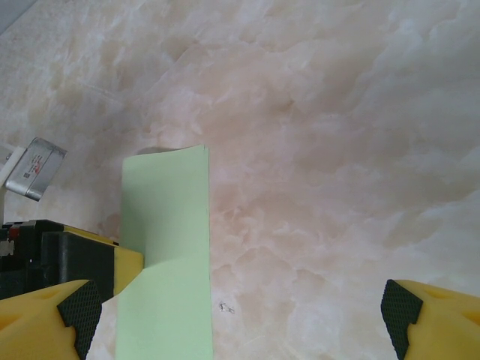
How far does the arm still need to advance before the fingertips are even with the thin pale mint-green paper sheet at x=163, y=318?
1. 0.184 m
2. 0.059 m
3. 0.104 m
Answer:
3.
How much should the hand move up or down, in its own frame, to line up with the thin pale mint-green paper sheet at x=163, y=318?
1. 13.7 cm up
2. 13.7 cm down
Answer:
2.
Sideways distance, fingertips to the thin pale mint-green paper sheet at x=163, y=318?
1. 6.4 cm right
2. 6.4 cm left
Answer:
2.
